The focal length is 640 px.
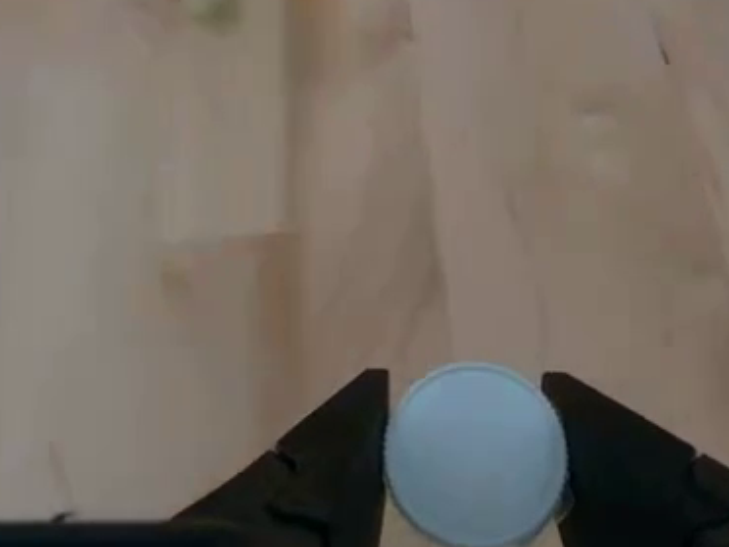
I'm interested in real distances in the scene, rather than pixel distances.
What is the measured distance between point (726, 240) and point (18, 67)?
258 millimetres

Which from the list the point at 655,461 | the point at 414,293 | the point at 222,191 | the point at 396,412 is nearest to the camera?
the point at 655,461

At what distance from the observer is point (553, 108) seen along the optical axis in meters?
0.224

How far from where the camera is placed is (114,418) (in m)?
0.188

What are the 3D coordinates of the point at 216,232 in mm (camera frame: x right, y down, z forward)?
(-48, -13, 212)

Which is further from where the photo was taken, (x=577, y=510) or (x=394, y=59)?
(x=394, y=59)

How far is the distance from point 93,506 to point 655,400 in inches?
6.38

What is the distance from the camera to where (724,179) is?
0.682 ft

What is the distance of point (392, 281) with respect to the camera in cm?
20.0

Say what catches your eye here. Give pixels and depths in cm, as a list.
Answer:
- white-capped bottle (475, 457): 8.8 cm

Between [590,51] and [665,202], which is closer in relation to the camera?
[665,202]

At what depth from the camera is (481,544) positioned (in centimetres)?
8.4

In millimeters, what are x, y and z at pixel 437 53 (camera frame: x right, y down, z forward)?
(28, -82, 238)

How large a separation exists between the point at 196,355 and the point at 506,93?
5.51 inches

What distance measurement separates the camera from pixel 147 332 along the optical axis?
0.198 meters

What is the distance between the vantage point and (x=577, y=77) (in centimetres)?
23.0

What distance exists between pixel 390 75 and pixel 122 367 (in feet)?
0.446

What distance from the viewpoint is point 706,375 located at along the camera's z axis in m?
0.180
